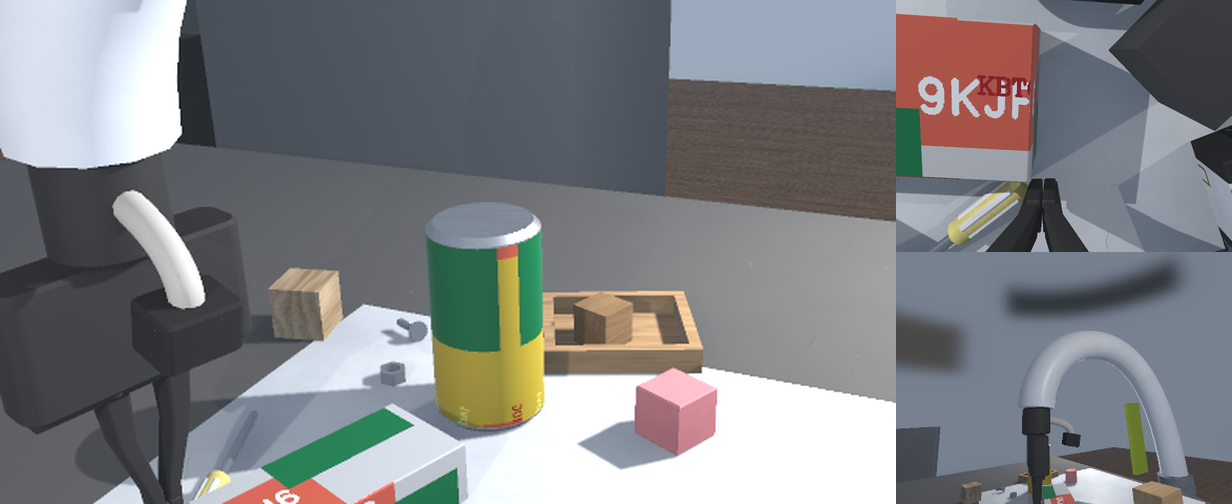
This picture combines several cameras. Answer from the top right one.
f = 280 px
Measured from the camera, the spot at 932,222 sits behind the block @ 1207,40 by 7 centimetres.
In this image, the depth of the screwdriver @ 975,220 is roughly 14 centimetres.
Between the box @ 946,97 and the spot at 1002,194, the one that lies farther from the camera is the spot at 1002,194.
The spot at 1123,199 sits 15 centimetres from the camera.
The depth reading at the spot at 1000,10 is 13 centimetres.
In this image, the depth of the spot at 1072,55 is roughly 13 centimetres.
